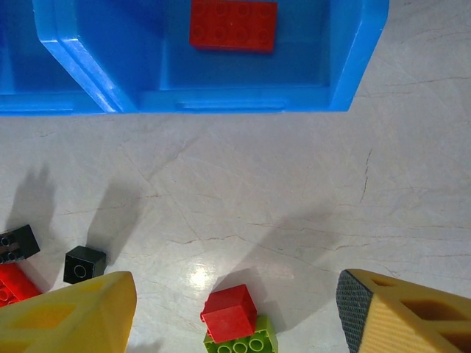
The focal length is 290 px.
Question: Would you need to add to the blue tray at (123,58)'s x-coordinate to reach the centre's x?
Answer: yes

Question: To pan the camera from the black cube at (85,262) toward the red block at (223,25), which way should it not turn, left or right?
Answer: left

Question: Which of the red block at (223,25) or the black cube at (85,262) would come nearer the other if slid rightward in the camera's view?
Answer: the black cube

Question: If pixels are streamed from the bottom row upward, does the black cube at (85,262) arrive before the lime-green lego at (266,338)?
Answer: no

